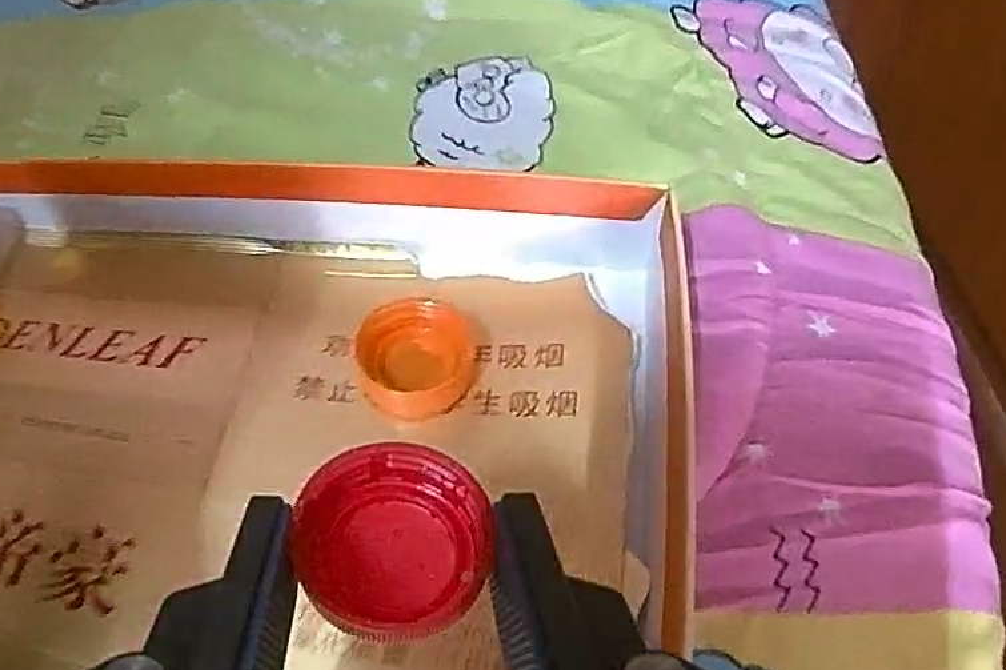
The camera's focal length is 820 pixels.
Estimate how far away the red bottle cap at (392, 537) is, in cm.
12.3
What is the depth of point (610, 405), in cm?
20.1
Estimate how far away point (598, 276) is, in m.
0.223
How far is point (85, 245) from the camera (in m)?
0.258
